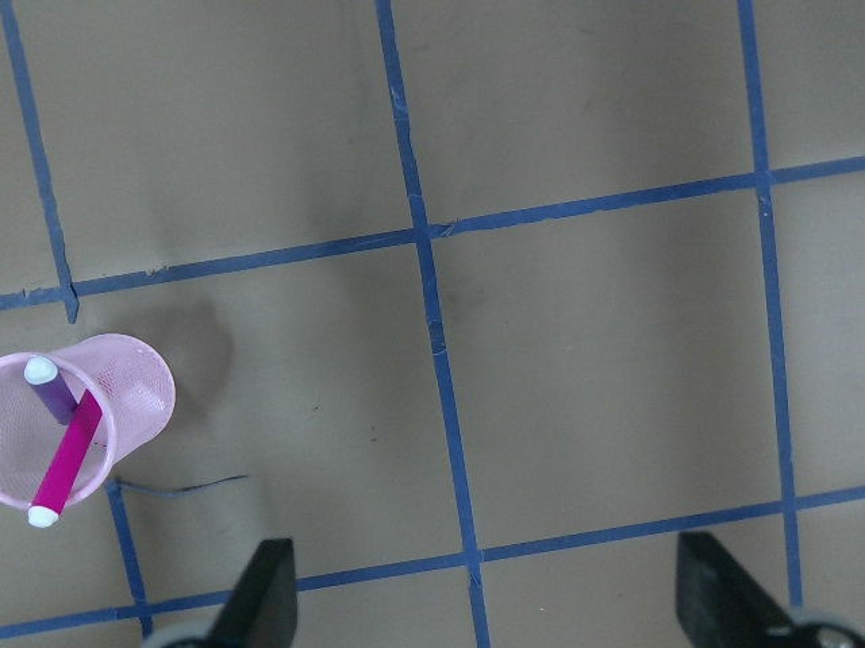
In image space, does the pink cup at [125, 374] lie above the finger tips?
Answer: yes
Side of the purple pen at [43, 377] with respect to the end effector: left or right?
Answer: left
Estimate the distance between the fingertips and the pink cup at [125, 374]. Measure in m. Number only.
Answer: 0.303
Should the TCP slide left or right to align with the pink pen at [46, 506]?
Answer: left
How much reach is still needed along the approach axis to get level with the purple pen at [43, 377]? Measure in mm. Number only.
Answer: 173
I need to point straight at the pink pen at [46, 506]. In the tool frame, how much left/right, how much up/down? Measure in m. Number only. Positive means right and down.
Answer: (-0.214, 0.056)
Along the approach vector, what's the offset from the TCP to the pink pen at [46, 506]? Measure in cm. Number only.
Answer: 15.9
